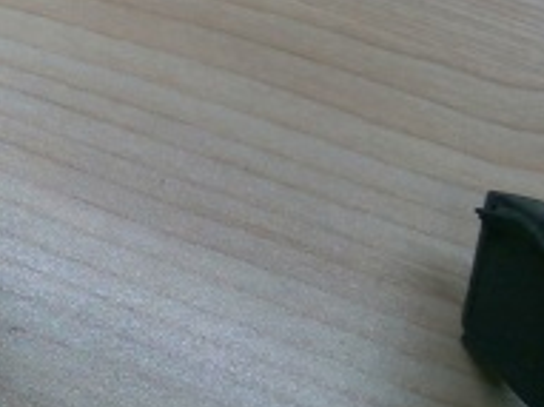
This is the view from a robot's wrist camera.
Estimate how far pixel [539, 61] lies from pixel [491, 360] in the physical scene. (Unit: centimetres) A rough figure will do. ~7cm
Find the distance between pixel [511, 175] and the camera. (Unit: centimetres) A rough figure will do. ~12cm
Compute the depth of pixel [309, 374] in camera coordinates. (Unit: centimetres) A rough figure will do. ~10cm
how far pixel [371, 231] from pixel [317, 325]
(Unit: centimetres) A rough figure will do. ~2cm
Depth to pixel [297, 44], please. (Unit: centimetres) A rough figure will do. ~13cm
